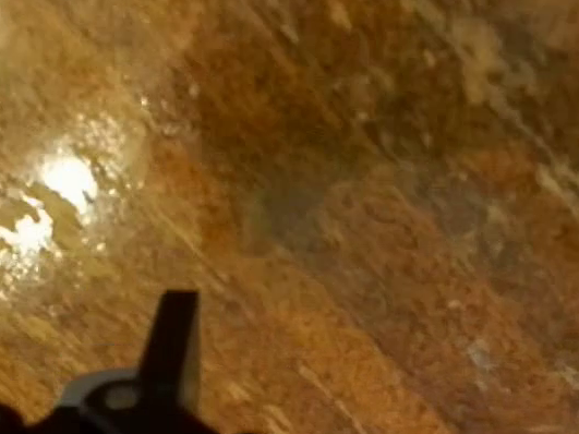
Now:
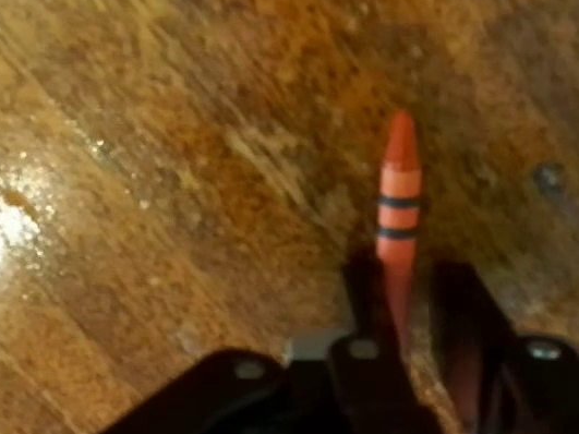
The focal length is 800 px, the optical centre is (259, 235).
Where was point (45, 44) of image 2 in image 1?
[375, 96]
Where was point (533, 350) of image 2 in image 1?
on the gripper
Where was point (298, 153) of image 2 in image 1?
out of view
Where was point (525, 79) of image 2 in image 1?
out of view
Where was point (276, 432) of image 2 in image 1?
on the gripper
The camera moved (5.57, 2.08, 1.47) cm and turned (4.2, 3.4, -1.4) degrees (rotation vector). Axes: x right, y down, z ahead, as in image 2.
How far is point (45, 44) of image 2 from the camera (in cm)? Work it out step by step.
In image 1: (375, 96)
Lens distortion: small
With the camera's turn undone = (375, 96) rotated by (-4.2, -3.4, 1.4) degrees = (329, 159)
Parallax in x = 329 - 45 = 284 px
Pixels from centre = 329 - 259 = 70 px
Depth = (focal length × move right - pixels from centre × move ahead) / parallax = (800 × 5.57 - 70 × 1.47) / 284 = (4456 - 102.9) / 284 = 4353.1 / 284 = 15.3 cm
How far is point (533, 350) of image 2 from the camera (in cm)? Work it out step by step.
In image 1: it moves with the camera, so can't triangulate
Estimated depth ≈ 13.0 cm
